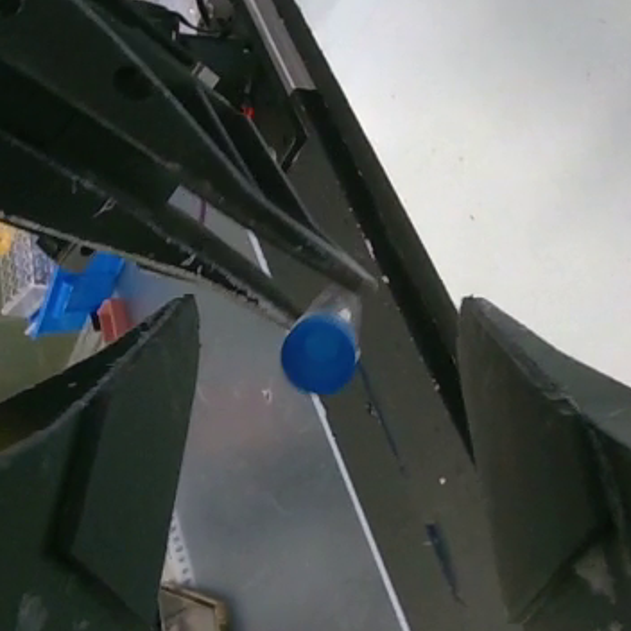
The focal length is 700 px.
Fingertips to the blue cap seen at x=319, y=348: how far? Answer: 3.2 cm
